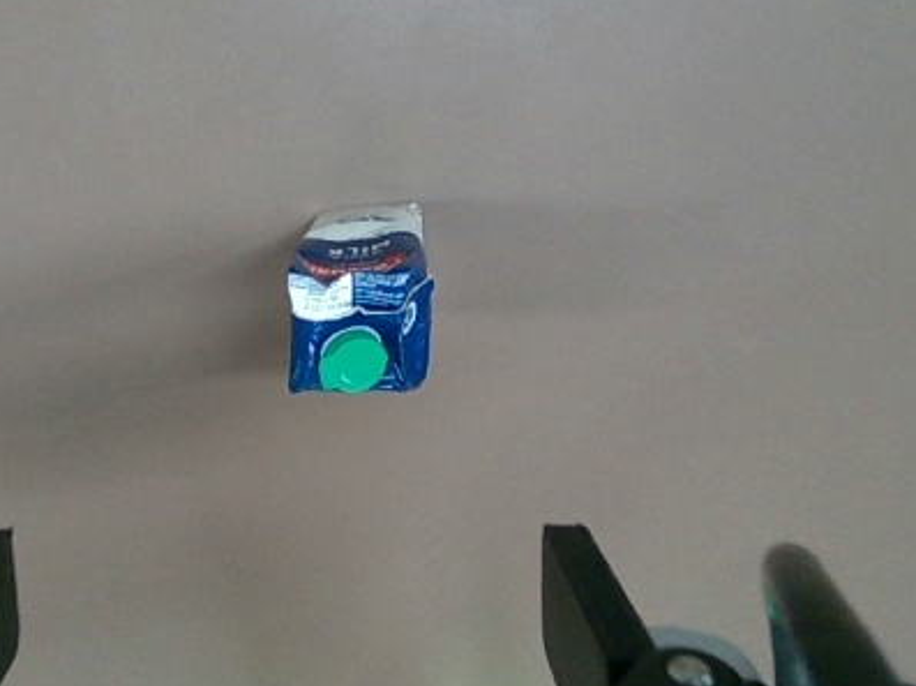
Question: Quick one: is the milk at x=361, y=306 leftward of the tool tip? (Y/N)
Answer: N.

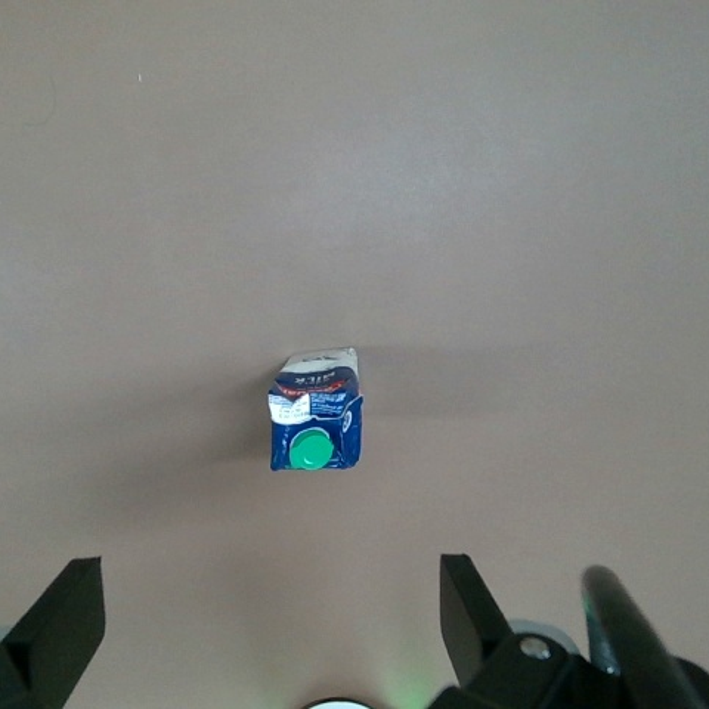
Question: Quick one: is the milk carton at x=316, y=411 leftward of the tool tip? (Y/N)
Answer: N.

